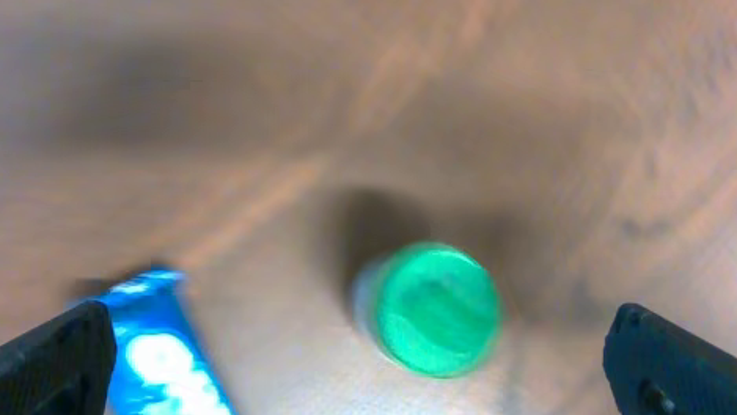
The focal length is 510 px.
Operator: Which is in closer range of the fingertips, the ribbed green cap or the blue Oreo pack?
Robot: the ribbed green cap
